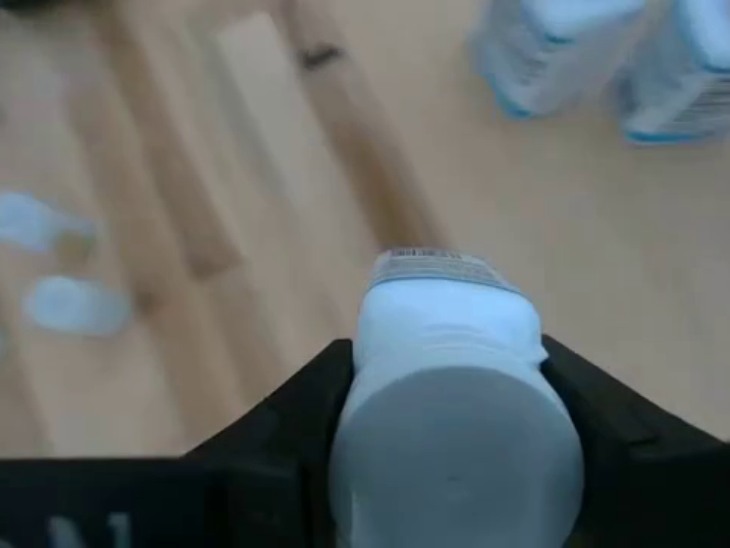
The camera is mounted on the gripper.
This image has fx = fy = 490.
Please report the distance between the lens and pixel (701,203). 0.344 m
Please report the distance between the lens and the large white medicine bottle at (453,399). 0.067 m
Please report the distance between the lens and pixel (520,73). 0.189 m
